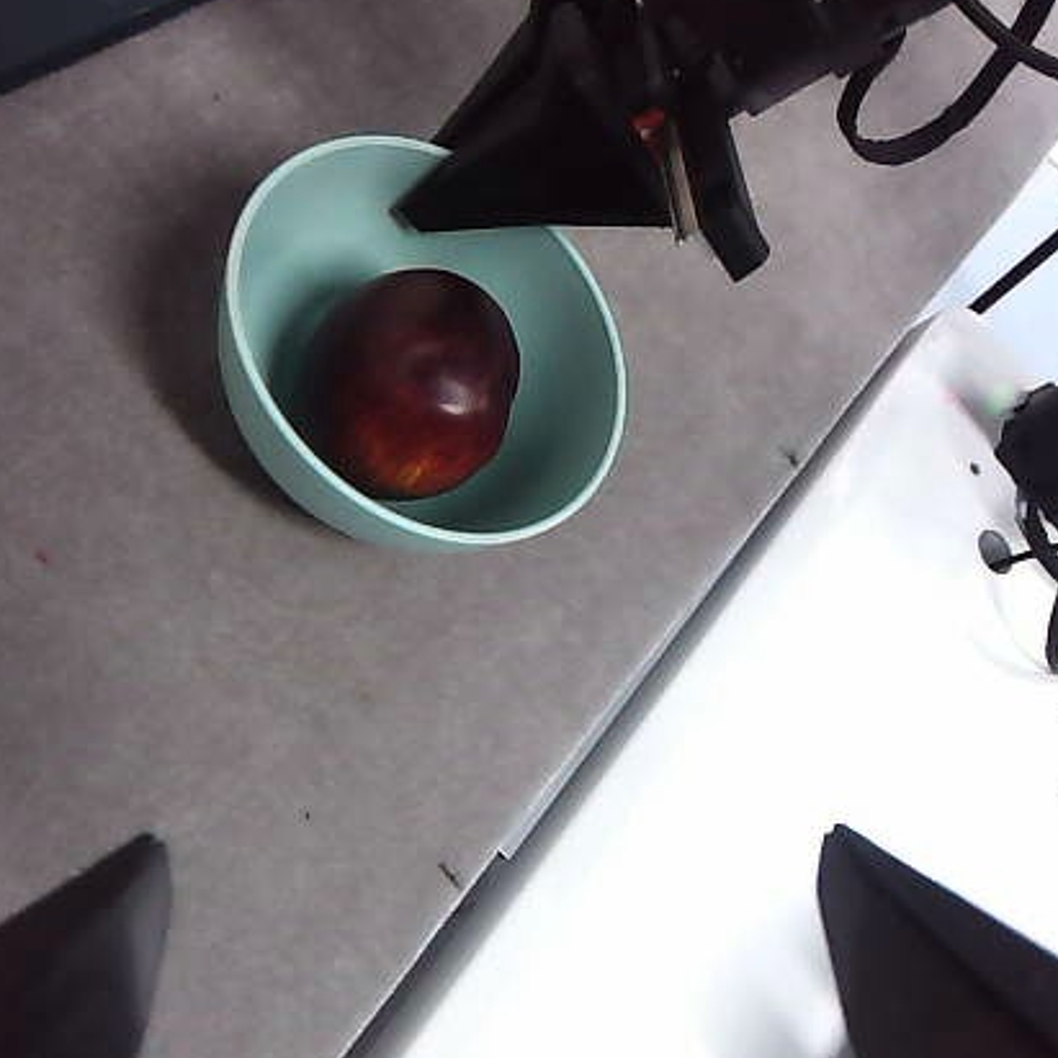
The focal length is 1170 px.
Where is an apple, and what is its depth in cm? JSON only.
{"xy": [413, 361], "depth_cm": 30.6}
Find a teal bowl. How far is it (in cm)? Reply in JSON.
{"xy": [315, 232], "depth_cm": 33.7}
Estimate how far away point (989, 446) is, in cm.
51.8
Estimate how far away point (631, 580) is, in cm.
39.7
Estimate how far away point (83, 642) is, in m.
0.30
